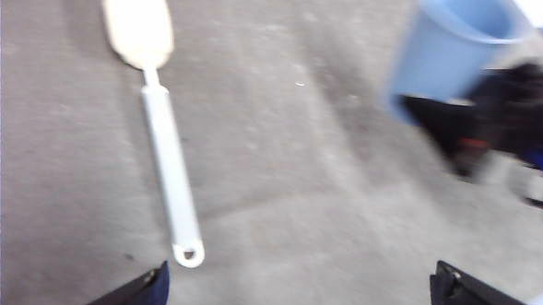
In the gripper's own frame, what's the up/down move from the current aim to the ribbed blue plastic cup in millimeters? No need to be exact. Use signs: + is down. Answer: -94
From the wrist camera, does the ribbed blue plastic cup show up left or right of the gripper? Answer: right
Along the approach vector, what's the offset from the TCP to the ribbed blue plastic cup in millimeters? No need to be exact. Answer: 276
